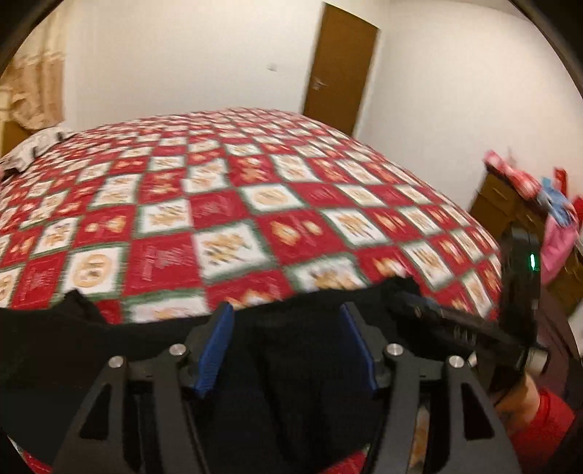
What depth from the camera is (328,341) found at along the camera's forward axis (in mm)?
165

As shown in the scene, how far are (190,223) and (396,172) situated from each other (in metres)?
0.621

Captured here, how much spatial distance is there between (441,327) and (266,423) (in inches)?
5.44

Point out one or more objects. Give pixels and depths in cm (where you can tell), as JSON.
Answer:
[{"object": "wooden dresser", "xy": [510, 204]}, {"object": "brown door", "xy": [339, 66], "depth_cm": 189.2}]

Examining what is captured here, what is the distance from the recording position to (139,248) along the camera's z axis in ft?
0.735

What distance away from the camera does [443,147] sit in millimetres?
1548

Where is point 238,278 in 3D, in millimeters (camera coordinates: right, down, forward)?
(-47, 30, 221)

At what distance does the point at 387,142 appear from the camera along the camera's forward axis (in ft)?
7.195

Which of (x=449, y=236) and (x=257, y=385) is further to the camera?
(x=449, y=236)

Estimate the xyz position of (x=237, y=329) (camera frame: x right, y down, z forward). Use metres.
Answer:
(-0.038, 0.064, 0.166)

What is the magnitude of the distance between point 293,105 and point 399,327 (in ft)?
8.362

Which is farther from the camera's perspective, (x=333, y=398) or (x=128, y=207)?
(x=128, y=207)

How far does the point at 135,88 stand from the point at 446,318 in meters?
2.351

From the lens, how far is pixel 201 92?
160.5 cm

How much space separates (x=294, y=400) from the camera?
0.127 m

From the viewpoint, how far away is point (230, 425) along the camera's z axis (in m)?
0.105

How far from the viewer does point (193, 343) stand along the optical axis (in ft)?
0.270

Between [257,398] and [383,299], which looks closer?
[257,398]
